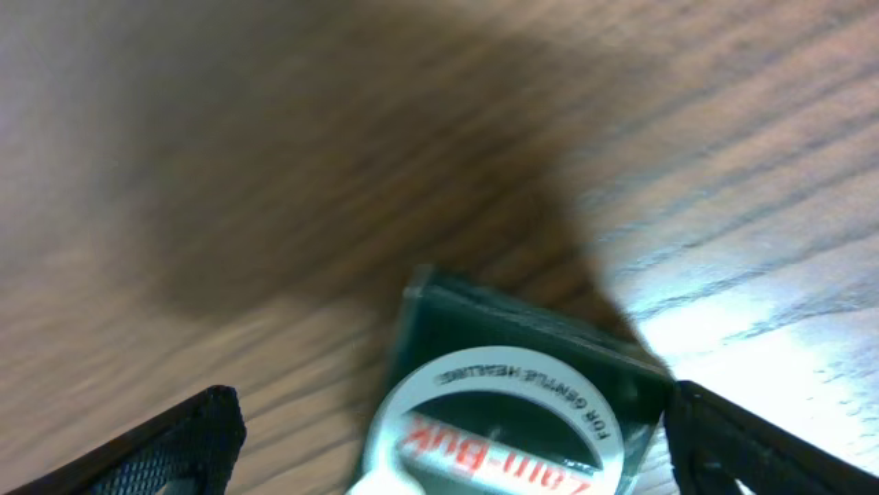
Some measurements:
The dark green Zam-Buk box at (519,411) within 5 cm of the fingers' ends? Return a boolean.
=> true
